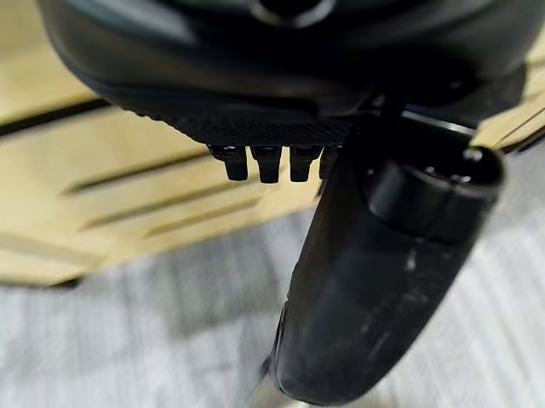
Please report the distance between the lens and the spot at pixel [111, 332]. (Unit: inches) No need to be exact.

Close to 22 inches.

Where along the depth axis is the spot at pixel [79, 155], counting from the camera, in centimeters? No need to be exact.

Roughly 21 centimeters from the viewpoint.

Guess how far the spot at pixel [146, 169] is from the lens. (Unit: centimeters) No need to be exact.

Maybe 25 centimeters.

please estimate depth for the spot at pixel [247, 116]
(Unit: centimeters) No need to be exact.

It's roughly 6 centimeters from the lens.

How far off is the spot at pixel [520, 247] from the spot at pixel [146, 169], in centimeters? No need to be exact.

81 centimeters or so.

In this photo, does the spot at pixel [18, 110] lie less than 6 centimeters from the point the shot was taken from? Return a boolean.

false

